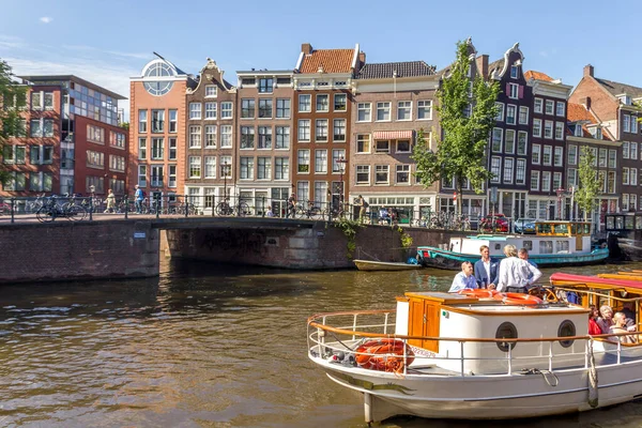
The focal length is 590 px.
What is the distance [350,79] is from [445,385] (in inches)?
1478

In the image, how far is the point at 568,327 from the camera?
31.4 feet

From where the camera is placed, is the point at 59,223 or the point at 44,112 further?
the point at 44,112

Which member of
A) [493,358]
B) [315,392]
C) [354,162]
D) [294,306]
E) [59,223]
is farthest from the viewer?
[354,162]

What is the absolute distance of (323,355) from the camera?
9.20 m

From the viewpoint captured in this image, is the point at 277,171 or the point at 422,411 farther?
the point at 277,171

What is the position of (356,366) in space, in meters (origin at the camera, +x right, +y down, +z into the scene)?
(0.53, 2.26, 8.78)

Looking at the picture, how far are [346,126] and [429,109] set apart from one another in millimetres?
6246

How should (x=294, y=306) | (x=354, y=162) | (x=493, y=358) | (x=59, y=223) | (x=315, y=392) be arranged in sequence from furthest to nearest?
(x=354, y=162)
(x=59, y=223)
(x=294, y=306)
(x=315, y=392)
(x=493, y=358)

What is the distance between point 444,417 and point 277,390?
3.21m

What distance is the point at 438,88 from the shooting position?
42.9 metres

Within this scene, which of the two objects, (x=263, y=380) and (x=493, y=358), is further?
(x=263, y=380)

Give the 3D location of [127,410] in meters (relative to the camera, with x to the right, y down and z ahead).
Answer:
(-3.16, 3.21, 9.66)

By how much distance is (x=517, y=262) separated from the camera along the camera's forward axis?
420 inches

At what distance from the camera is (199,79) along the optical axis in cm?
4722

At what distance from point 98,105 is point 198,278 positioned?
115 ft

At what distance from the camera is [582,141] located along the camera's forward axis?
5225 cm

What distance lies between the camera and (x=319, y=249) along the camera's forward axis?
31906mm

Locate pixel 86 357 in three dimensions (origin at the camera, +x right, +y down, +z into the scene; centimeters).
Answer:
(-506, 310, 1273)

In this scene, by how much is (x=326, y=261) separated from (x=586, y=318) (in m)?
22.6

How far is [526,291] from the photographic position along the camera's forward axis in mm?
10891

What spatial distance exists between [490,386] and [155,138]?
4312 cm

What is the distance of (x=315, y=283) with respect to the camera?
1023 inches
